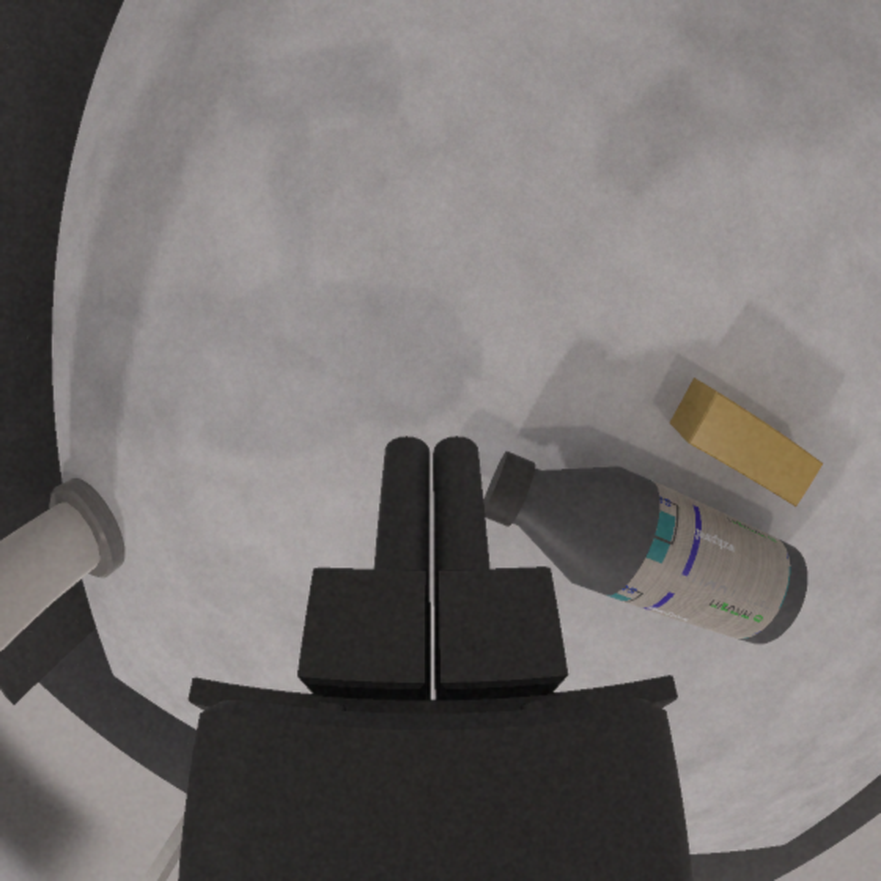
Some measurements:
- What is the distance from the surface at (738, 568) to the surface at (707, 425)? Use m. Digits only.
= 0.064
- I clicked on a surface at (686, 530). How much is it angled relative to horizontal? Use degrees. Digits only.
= 49
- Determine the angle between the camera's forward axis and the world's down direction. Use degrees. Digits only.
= 22
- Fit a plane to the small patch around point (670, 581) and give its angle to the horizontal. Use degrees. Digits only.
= 3
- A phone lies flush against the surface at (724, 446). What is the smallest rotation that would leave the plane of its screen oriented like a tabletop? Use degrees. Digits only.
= 0
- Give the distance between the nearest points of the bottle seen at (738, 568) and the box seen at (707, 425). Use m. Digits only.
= 0.019
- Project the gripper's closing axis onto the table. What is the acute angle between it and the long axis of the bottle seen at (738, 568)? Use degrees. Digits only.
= 20
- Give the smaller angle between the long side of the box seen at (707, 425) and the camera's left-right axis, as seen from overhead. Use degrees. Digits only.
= 23
